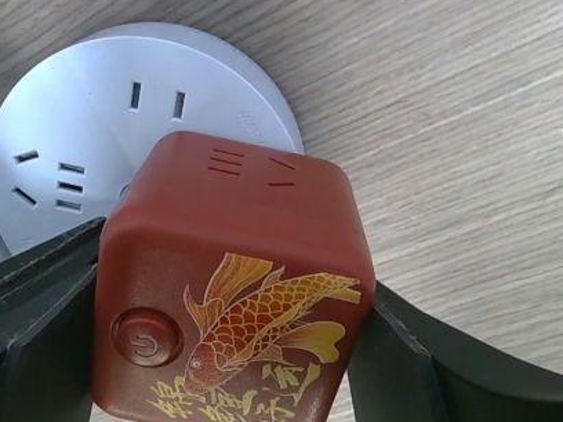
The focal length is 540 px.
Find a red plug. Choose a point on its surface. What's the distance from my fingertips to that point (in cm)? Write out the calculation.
Where the fingertips would meet: pixel (222, 278), depth ≈ 14.9 cm
Red plug: pixel (235, 290), depth ≈ 10.7 cm
Forward = object depth − fingertip depth = 10.7 − 14.9 = -4.2 cm
Right of the fingertips ≈ 0.3 cm
Down from the fingertips ≈ -0.3 cm
Straight-line distance = √(forward² + right² + down²) = √((-4.2)² + 0.3² + (-0.3)²) = 4.2 cm
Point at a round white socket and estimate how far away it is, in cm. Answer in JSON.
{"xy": [84, 117], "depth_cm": 15.6}
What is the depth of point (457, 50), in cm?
16.5
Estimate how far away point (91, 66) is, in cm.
15.1
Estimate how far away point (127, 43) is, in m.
0.147
